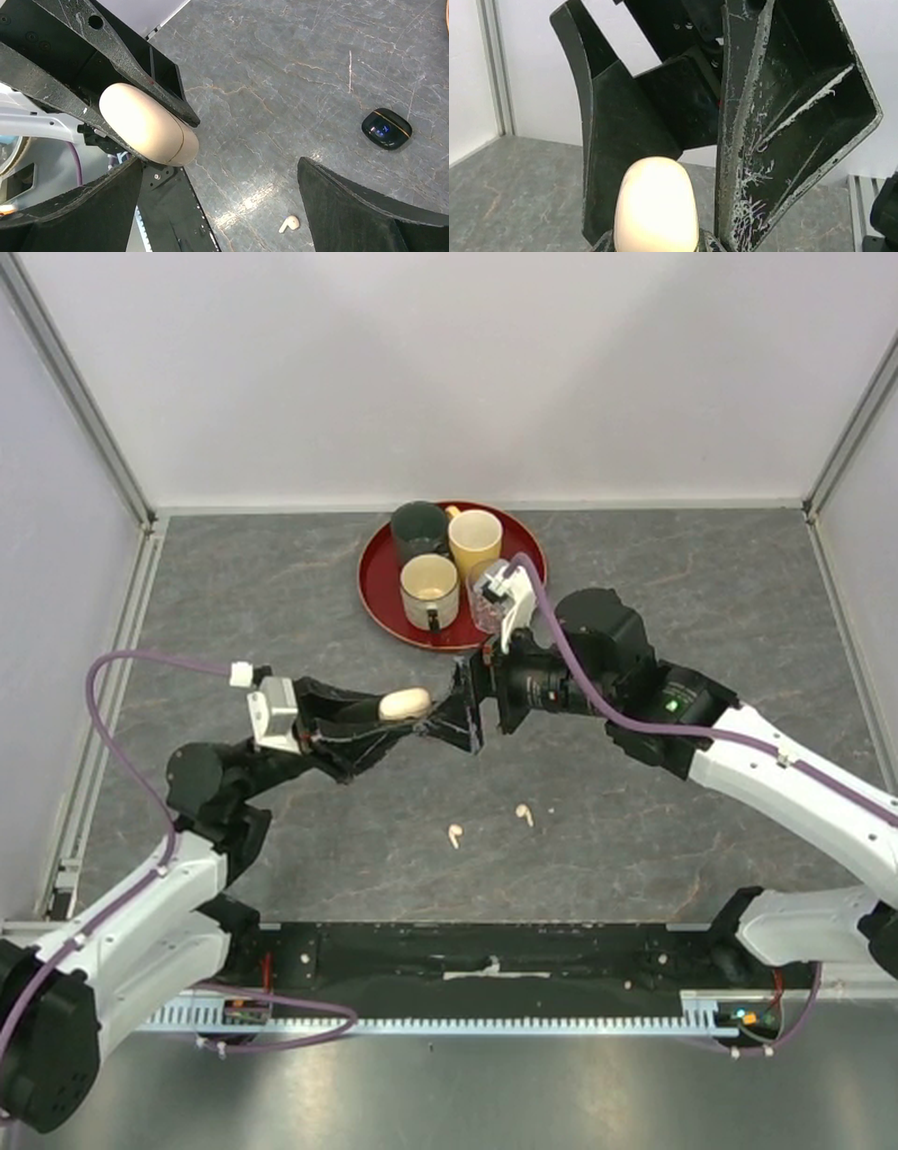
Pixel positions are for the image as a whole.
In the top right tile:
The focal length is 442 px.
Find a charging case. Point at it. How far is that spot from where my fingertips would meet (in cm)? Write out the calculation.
Where the fingertips would meet: at (660, 242), depth: about 14.9 cm
Charging case: at (657, 231), depth: about 11.0 cm
Forward = object depth - fingertip depth = 11.0 - 14.9 = -3.9 cm
Right of the fingertips: about 0.0 cm
Down from the fingertips: about -0.7 cm
Total distance = sqrt(forward^2 + right^2 + down^2) = sqrt((-3.9)^2 + 0.0^2 + (-0.7)^2) = 4.0 cm
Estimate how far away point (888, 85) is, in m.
0.73
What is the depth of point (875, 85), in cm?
73.6
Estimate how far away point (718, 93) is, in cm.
21.7
